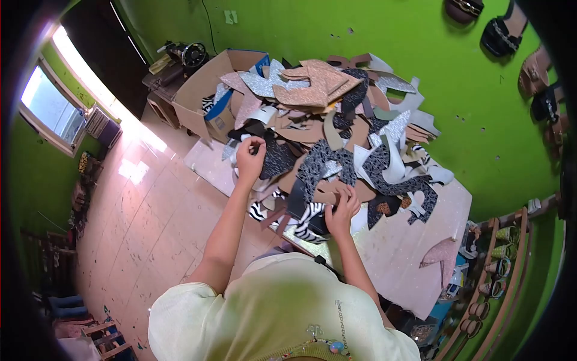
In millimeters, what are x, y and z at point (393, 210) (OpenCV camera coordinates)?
(356, 113, 579)

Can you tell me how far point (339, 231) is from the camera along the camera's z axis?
44.4cm

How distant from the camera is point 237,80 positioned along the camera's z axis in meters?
0.524

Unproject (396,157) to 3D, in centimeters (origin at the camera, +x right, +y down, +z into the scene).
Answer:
(30.1, -6.0, 47.7)

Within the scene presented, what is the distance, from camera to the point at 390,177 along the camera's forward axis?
0.500 m

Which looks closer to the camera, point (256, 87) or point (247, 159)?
point (247, 159)

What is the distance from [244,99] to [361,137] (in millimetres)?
404

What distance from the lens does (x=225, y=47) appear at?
86.5cm

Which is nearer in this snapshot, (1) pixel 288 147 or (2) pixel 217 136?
(1) pixel 288 147

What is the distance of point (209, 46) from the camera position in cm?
89.6

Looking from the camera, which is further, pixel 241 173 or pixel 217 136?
pixel 217 136

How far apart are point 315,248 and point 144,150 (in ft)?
6.818

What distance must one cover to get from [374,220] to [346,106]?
38.0 centimetres

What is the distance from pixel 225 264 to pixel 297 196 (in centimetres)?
27.7

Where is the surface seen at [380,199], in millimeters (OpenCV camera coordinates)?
(301, 72, 587)

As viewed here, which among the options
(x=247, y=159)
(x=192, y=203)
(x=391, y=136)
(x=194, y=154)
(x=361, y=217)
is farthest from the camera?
(x=192, y=203)

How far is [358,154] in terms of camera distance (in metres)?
0.532

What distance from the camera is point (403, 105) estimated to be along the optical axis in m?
0.531

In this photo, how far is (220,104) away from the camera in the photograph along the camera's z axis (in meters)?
0.517

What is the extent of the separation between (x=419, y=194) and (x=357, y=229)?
0.970 ft

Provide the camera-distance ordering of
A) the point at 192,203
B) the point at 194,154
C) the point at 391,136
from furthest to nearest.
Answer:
the point at 192,203
the point at 194,154
the point at 391,136

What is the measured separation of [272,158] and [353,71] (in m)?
0.395

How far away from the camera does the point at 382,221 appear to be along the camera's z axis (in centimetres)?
57.4
